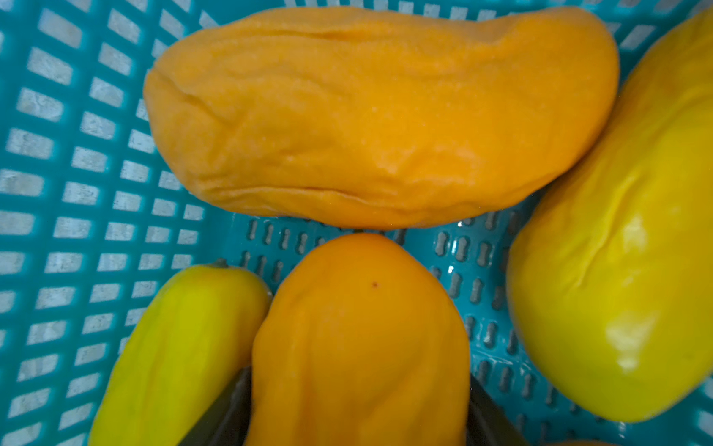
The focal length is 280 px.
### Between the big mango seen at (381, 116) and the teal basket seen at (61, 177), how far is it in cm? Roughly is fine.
10cm

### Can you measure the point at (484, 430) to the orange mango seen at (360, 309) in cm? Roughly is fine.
4cm

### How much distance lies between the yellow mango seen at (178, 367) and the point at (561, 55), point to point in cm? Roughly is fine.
15cm

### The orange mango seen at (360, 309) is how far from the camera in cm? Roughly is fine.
7cm

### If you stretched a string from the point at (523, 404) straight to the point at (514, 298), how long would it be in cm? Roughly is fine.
5cm

